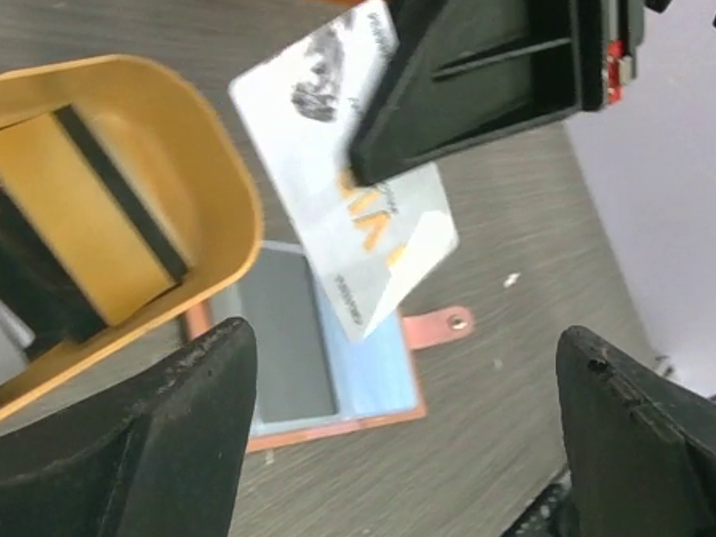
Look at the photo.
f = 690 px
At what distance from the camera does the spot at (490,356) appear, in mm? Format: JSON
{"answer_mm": 507}
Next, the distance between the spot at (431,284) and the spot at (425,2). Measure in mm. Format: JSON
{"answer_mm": 305}
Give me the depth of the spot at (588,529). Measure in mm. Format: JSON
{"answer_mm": 117}
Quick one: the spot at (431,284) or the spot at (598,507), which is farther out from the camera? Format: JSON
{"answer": "spot at (431,284)"}
